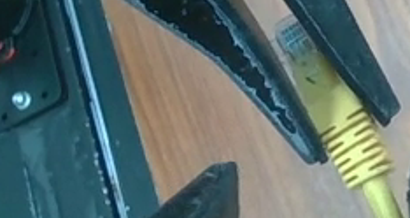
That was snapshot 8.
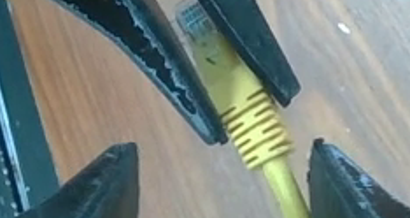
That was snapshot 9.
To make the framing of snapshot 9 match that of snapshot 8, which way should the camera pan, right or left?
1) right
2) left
2) left
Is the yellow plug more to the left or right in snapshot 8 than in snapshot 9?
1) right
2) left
1) right
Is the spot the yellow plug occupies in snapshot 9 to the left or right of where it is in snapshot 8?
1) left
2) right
1) left
